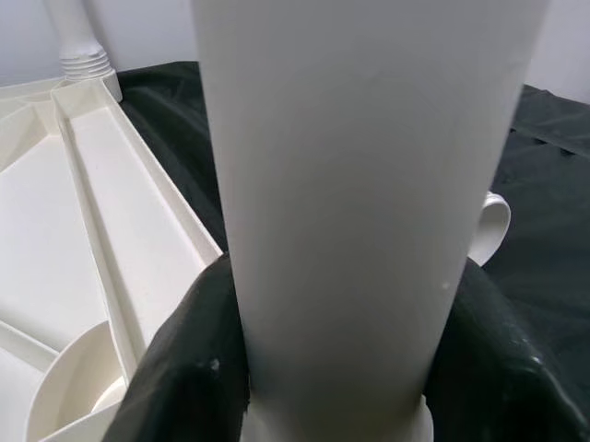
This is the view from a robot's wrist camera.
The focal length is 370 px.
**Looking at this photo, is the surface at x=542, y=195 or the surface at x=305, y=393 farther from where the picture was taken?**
I'd go with the surface at x=542, y=195.

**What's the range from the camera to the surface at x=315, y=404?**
About 6.2 cm from the camera.

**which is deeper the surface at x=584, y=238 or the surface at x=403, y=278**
Farther: the surface at x=584, y=238

